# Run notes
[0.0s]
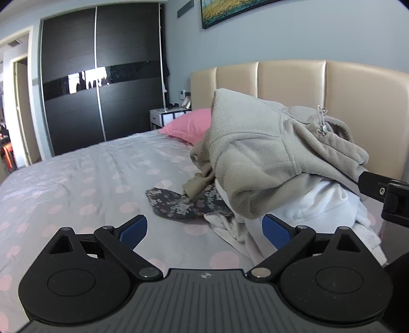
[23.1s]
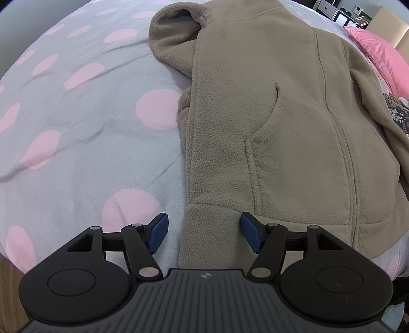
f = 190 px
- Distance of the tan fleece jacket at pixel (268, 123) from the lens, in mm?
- 207 mm
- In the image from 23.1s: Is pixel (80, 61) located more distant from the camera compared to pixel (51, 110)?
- yes
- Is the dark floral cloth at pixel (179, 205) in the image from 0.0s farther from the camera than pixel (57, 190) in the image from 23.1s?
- yes
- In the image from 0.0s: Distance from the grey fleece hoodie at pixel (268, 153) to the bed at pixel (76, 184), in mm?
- 882 mm
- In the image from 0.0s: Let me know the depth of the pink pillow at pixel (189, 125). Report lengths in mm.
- 1163 mm
